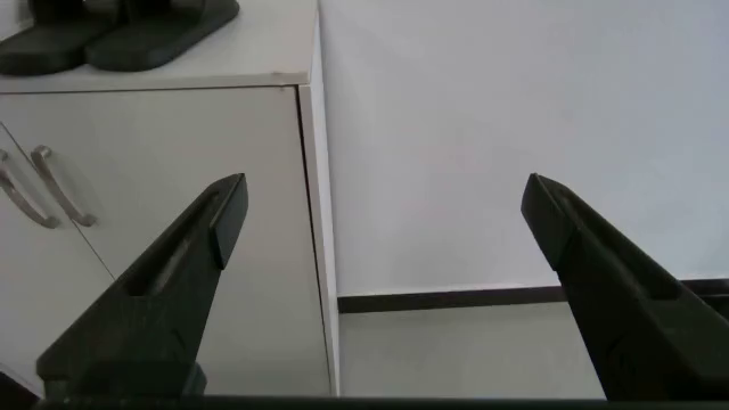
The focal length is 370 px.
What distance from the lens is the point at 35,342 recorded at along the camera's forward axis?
0.57 metres

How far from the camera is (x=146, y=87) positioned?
1.013ft

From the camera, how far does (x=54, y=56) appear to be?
0.31m

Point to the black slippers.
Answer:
(125, 27)

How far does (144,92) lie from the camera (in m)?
0.31

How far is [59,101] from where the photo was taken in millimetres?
314

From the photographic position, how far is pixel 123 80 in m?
0.31
